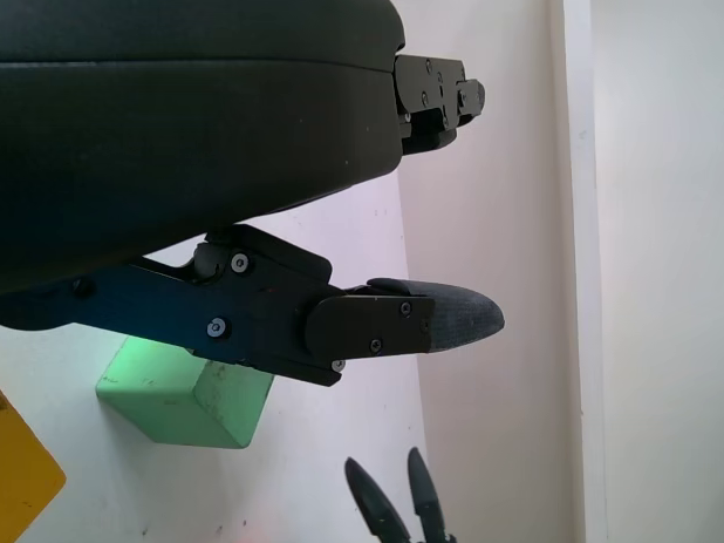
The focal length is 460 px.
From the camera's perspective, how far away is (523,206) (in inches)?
21.51

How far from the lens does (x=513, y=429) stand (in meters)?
0.607

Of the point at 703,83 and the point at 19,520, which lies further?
the point at 703,83

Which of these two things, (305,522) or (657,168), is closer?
(305,522)

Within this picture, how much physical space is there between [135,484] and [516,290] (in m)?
0.480

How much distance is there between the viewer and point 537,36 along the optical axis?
19.84 inches

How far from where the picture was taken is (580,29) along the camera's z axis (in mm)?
449

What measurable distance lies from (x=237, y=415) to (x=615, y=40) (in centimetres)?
58.9

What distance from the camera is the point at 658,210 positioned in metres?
0.555

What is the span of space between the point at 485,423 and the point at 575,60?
0.449m

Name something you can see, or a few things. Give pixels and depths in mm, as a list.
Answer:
- green block (189, 396): 152 mm

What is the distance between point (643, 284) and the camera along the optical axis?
1.896 feet

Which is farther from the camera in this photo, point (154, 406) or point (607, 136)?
point (607, 136)

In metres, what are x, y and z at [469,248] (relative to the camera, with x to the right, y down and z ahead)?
(0.134, -0.029, 0.576)

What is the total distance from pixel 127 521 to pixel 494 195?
0.489 meters

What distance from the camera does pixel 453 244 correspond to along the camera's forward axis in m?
0.580

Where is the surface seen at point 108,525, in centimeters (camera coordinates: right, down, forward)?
(-9.5, 9.6, 17.2)

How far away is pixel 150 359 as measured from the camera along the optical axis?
16.7 cm
